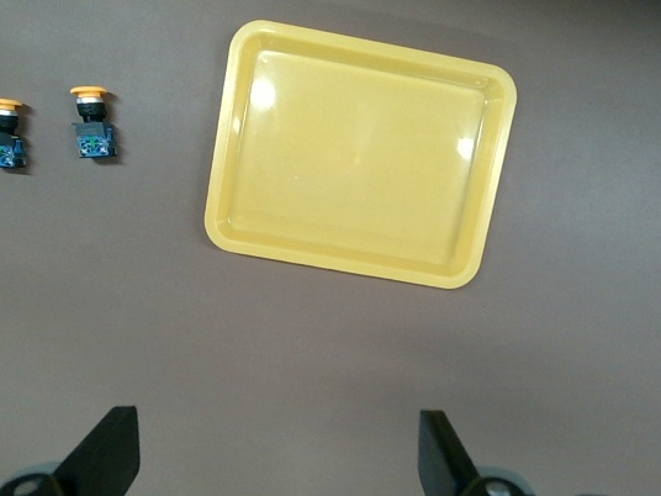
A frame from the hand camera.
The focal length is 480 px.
What depth would a depth sensor at the camera report for the point at (x=368, y=362)?
1: 1.211 m 2: 0.615 m
2: 0.615 m
Taking depth into account, what's the distance between the point at (x=456, y=111) and the point at (x=366, y=281)?
1: 0.233 m 2: 0.366 m 3: 0.575 m 4: 0.902 m
1: 0.233 m
Determine the distance from the point at (x=188, y=307) to the point at (x=445, y=177).
1: 0.358 m 2: 0.710 m 3: 1.406 m
1: 0.358 m
Tell me the distance between the camera and the point at (x=188, y=307).
1: 0.594 m 2: 0.379 m
1: 0.594 m
